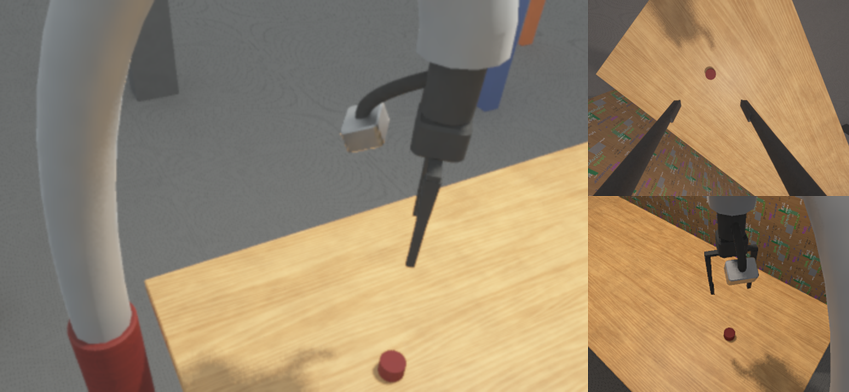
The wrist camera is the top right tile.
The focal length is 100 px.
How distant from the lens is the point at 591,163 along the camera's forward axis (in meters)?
0.332

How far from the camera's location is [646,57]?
29.8 cm

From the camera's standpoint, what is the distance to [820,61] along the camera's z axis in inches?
48.89

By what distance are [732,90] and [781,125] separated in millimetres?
274

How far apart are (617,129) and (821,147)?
3.181 feet

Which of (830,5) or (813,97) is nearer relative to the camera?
(813,97)

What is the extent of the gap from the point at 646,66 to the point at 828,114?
705 millimetres

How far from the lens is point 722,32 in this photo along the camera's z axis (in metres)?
0.281

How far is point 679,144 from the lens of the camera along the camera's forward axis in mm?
682

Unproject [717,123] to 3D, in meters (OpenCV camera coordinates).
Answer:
(-0.009, 0.107, 0.419)

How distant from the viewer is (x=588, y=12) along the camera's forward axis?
916 mm

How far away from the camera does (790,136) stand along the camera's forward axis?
468 mm

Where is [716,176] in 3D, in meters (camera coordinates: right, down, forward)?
(-0.020, 0.619, 0.802)

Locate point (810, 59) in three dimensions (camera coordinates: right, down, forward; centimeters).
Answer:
(28.9, -12.4, 32.6)

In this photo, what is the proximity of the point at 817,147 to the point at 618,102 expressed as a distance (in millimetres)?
1039

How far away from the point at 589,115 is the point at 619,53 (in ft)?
1.098

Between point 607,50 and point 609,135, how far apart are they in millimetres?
1263

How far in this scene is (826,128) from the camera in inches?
17.92

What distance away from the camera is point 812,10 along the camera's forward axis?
102.3cm
